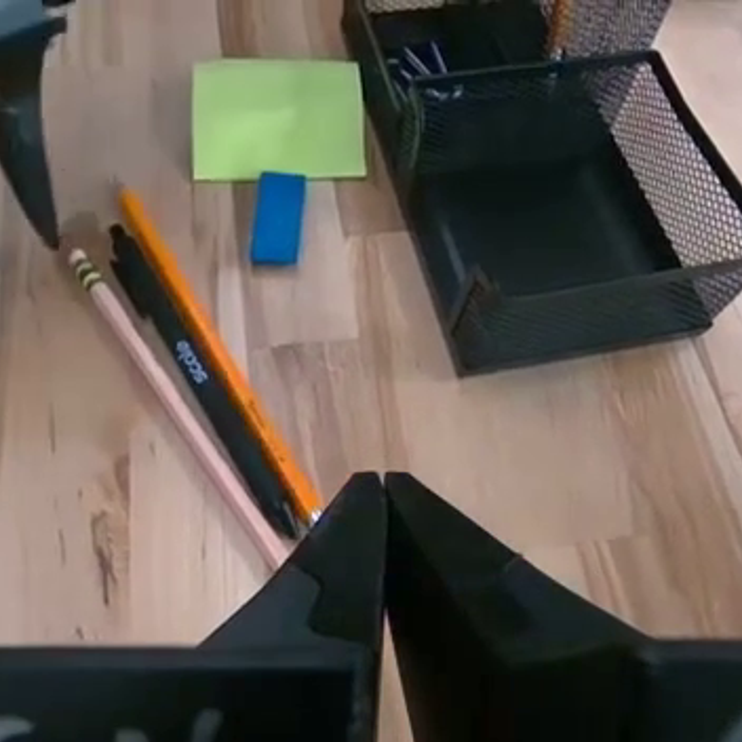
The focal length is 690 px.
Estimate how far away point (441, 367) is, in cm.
26.1
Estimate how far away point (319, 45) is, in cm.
34.2
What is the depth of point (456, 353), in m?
0.263
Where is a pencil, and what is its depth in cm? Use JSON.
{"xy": [258, 528], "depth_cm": 22.8}
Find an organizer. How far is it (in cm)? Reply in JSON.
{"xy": [595, 239], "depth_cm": 29.0}
